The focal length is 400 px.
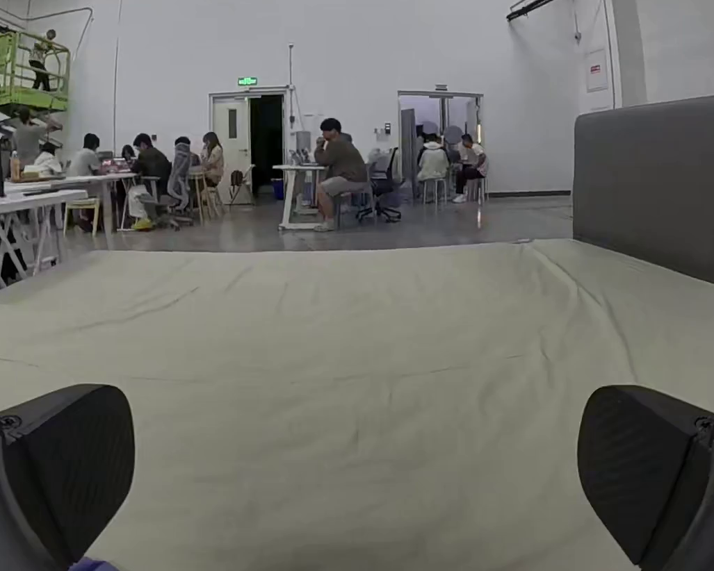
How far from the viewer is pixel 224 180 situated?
6641mm

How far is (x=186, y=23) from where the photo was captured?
570.1 centimetres

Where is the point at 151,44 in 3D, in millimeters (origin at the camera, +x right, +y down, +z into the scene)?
(-3895, -4297, 5730)

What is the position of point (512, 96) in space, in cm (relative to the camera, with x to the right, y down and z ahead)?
(313.6, -362.6, 681.7)

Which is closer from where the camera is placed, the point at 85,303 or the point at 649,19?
the point at 85,303

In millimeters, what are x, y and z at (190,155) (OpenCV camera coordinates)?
(-2076, -1528, 4411)

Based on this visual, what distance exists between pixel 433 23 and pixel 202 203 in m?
5.354

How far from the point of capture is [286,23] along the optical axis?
5954 millimetres

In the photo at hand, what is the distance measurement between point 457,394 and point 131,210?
190.39 inches

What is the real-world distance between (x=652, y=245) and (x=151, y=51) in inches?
311.18

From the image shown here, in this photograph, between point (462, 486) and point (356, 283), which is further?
point (356, 283)

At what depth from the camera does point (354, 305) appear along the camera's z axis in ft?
2.985

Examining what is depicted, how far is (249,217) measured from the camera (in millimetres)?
5646

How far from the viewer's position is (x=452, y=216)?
18.204ft

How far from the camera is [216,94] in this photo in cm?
621.9

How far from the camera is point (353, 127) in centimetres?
670.8

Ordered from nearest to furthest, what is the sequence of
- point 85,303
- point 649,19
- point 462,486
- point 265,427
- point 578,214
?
1. point 462,486
2. point 265,427
3. point 85,303
4. point 578,214
5. point 649,19

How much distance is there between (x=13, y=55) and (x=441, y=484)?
294.72 inches

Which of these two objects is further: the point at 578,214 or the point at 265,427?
the point at 578,214

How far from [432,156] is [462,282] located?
234.17 inches

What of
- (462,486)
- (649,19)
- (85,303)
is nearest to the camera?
(462,486)

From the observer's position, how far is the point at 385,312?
87.2cm

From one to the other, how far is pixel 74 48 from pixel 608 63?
10.685 m
